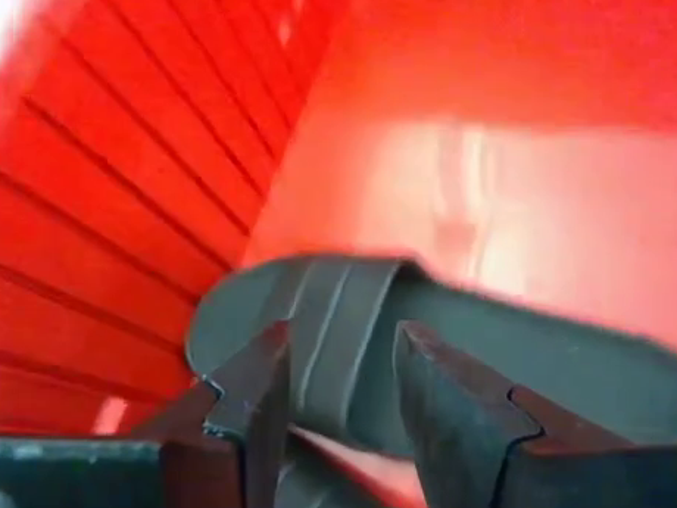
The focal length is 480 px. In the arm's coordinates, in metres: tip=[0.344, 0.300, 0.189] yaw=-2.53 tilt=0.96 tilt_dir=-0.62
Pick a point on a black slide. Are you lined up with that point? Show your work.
Black slide: pixel (595, 368)
Spot straight below the gripper: (465, 449)
Gap right in the picture: about 0.065 m
Gap up in the picture: about 0.023 m
Picture right, in the arm's axes = (cos(yaw), sin(yaw)) = (cos(-2.53), sin(-2.53)) = (-0.819, -0.574)
Picture up, in the arm's axes = (-sin(yaw), cos(yaw)) = (0.574, -0.819)
Move = gap right * picture right + gap up * picture up = 0.065 * (-0.819, -0.574) + 0.023 * (0.574, -0.819) = (-0.040, -0.056) m
Goal = tip + move = (0.344, 0.300) + (-0.040, -0.056) = (0.304, 0.244) m
Length of the move = sqrt((-0.040)^2 + (-0.056)^2) = 0.069 m
Lined up (within 0.02 m)? 0.069 >= 0.02, so no
